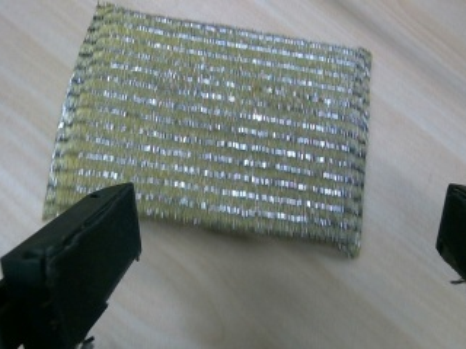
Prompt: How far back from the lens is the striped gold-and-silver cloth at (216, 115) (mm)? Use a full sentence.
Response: The striped gold-and-silver cloth at (216, 115) is at a depth of 138 millimeters.

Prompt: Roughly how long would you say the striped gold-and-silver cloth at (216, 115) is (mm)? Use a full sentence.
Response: Along its longest axis, the striped gold-and-silver cloth at (216, 115) measures 133 millimeters.

